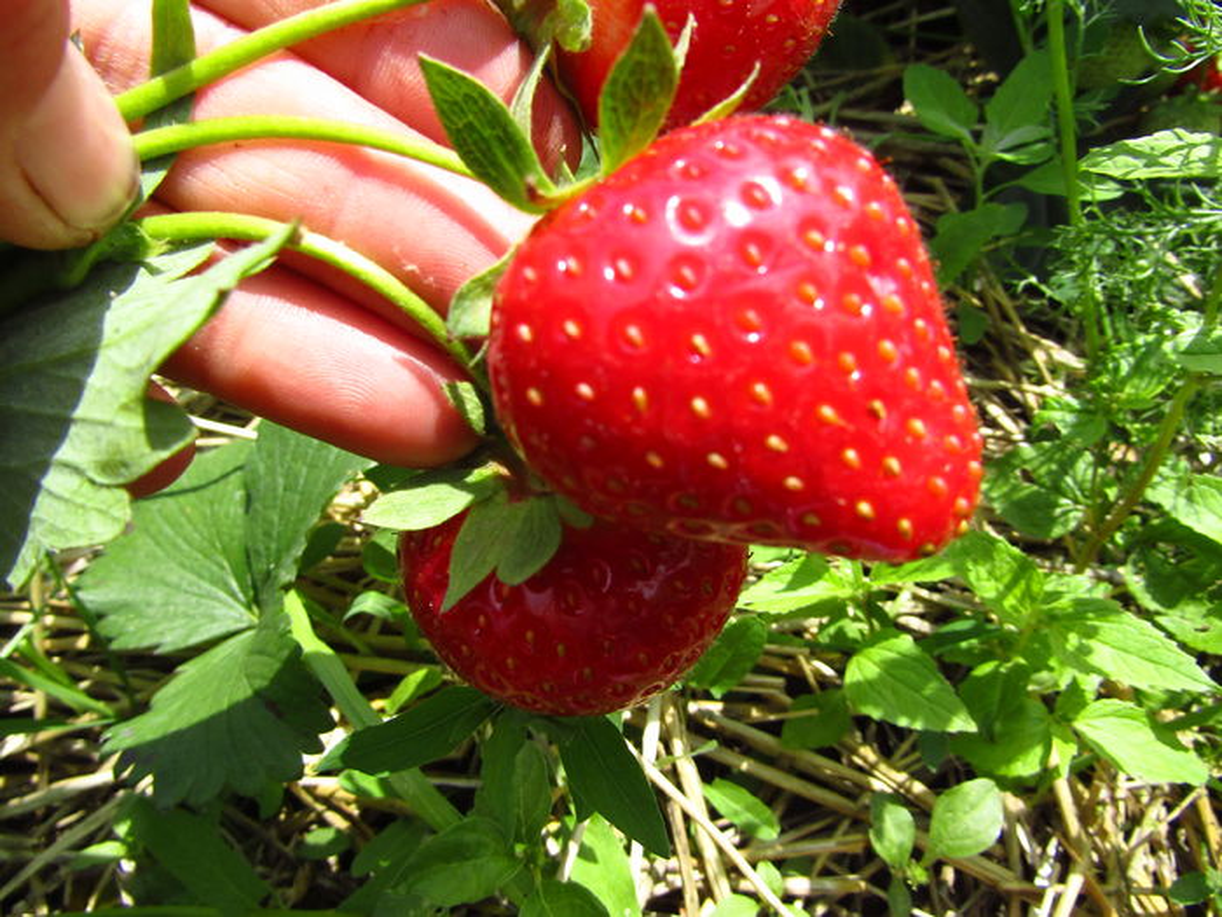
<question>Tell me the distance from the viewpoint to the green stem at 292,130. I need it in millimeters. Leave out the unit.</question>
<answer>208</answer>
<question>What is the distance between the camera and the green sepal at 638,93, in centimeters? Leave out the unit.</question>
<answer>18.4</answer>
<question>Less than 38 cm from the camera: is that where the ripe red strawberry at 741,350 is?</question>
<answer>Yes.</answer>
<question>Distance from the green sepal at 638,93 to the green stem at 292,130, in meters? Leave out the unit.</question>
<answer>0.048</answer>
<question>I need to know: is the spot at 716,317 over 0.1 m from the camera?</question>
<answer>Yes.</answer>
